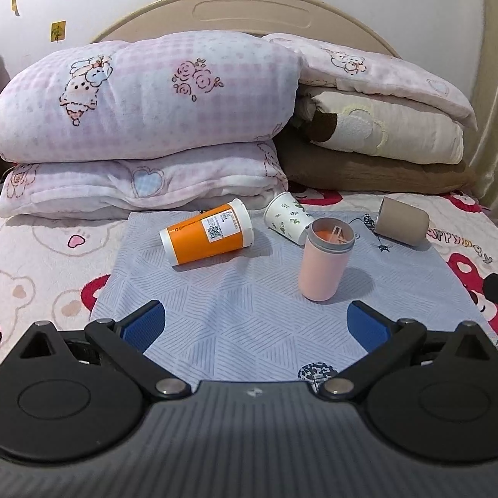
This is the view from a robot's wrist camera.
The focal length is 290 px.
Question: Would the tan cup at (x=401, y=222) mostly fit inside a crop of the image's left half?
Answer: no

Question: Cropping steadily from the right border, which object starts losing pixels first: the orange cup at (x=222, y=229) or the tan cup at (x=401, y=222)?
Answer: the tan cup

Question: Starting your eye at the pink cup at (x=329, y=244) in the image and moving it to the orange cup at (x=222, y=229), does your gaze move right or left?
Answer: left

Question: Of the two sideways gaps around the pink cup at (x=329, y=244), is the gap to the left border the larger one?
Answer: yes

Question: When rendering a z-buffer whose values increase with distance from the camera, which has the smaller value, the white paper cup at (x=286, y=217) or the pink cup at (x=329, y=244)?
Answer: the pink cup

